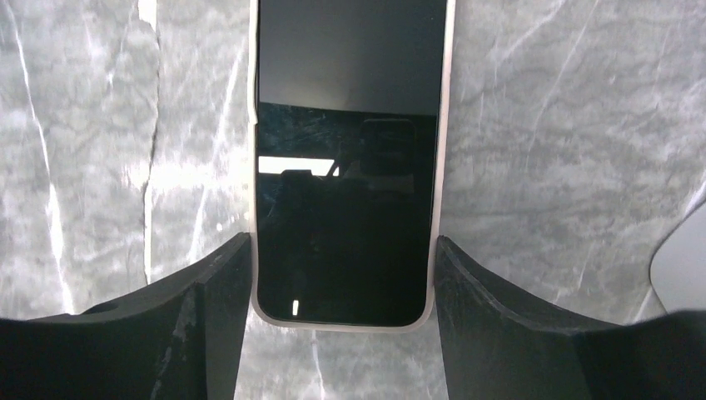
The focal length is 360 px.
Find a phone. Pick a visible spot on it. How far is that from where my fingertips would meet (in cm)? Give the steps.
Where the fingertips would meet: at (345, 243), depth ≈ 14.9 cm
Phone: at (351, 56), depth ≈ 13.5 cm
Forward = object depth - fingertip depth = 13.5 - 14.9 = -1.4 cm
Right of the fingertips ≈ 0.3 cm
Down from the fingertips ≈ -7.2 cm
Straight-line distance = sqrt(forward^2 + right^2 + down^2) = sqrt((-1.4)^2 + 0.3^2 + (-7.2)^2) = 7.3 cm
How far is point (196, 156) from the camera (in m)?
0.15
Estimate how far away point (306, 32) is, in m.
0.14
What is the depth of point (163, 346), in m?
0.08
